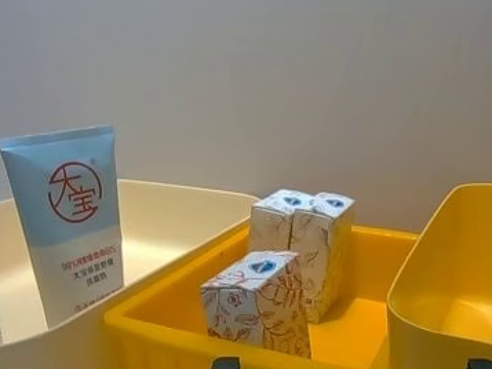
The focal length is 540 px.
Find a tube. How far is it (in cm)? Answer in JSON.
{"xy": [62, 171], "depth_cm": 32.7}
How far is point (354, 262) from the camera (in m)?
0.51
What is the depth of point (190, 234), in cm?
60.6
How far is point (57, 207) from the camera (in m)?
0.33
